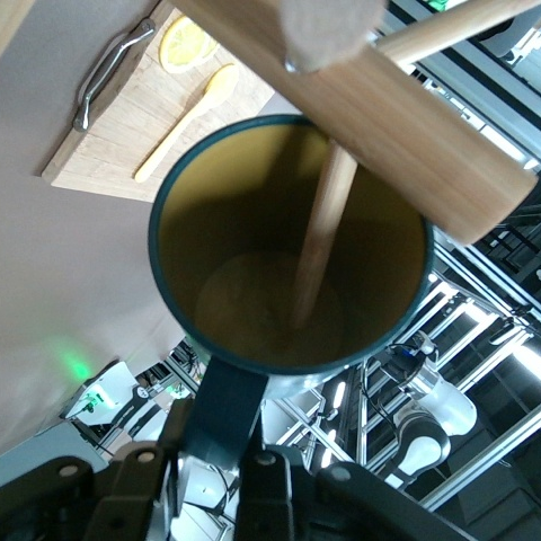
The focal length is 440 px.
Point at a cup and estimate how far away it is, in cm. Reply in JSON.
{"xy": [231, 209], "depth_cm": 15.6}
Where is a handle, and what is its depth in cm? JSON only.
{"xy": [229, 400], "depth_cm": 11.8}
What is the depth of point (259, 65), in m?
0.118
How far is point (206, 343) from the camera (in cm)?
11.2
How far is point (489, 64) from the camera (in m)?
0.487
